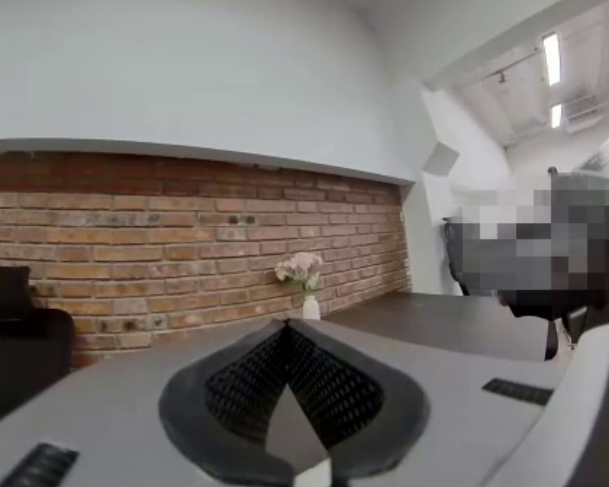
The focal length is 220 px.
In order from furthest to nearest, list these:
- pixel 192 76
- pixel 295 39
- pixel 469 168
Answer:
pixel 469 168
pixel 295 39
pixel 192 76

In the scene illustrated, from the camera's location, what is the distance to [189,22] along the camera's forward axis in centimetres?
58.7

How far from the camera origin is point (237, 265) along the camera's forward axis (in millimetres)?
818

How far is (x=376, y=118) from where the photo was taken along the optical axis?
119.5 cm

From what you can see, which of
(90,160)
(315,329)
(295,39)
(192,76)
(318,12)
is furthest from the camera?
(318,12)

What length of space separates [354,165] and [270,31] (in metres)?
0.874

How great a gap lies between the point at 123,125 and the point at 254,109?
489mm

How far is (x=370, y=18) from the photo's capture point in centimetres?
140.5

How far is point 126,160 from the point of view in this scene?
600 millimetres

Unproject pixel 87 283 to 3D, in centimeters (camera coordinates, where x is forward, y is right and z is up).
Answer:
(52.6, -69.5, -16.1)

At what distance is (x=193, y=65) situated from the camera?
61.2 cm

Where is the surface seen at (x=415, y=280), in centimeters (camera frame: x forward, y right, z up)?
(139.4, 73.1, -25.8)

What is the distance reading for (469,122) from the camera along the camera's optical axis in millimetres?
2633

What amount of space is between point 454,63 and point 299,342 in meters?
1.840

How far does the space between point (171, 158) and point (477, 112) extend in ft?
16.123

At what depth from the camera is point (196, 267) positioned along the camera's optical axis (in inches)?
28.90

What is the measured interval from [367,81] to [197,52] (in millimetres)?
1110

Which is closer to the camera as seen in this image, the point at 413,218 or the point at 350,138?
the point at 350,138

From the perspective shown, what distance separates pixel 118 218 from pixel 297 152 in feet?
2.381

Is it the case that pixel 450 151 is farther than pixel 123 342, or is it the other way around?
pixel 450 151

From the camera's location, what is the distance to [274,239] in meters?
0.911

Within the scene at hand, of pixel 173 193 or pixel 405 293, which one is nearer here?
pixel 173 193

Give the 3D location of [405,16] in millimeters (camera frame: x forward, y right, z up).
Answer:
(1143, 897, 1811)
